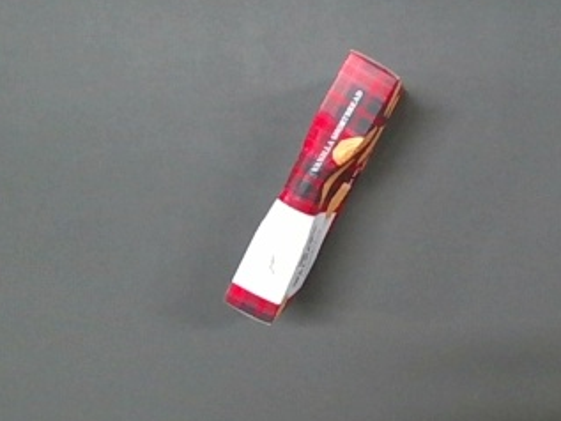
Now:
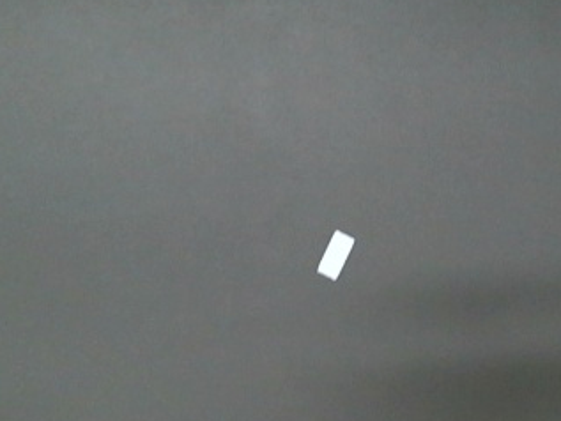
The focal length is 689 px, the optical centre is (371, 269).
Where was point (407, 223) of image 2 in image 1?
[384, 166]
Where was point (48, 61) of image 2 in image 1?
[61, 10]
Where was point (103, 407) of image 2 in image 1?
[99, 333]
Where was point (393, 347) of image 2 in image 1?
[368, 283]
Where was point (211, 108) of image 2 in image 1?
[206, 56]
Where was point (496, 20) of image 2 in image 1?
out of view
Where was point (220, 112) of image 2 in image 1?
[214, 59]
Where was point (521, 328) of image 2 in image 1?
[488, 267]
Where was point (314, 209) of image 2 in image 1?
[298, 151]
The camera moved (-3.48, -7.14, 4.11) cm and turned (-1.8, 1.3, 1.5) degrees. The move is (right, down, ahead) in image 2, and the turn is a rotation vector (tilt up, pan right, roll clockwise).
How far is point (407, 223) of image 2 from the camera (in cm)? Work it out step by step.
Match in image 1: (384, 166)
Lens distortion: small
Without the rotation = (384, 166) rotated by (1.8, -1.3, -1.5) degrees = (365, 144)
Disparity in y = 144 - 223 = -79 px
Pixels from centre = 144 - 269 = -125 px
Depth = (focal length · move down - pixels from centre · move ahead) / disparity = (689 · (-7.14) - (-125) · 4.11) / (-79) = (-4919.46 - (-513.75)) / (-79) = -4405.71 / (-79) = 55.8 cm
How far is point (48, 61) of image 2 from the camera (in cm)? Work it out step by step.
Match in image 1: (61, 10)
Lens distortion: small
Without the rotation = (61, 10) rotated by (1.8, -1.3, -1.5) degrees = (31, -9)
Disparity in y = -9 - 61 = -70 px
Pixels from centre = -9 - 269 = -278 px
Depth = (focal length · move down - pixels from centre · move ahead) / disparity = (689 · (-7.14) - (-278) · 4.11) / (-70) = (-4919.46 - (-1142.58)) / (-70) = -3776.88 / (-70) = 54.0 cm
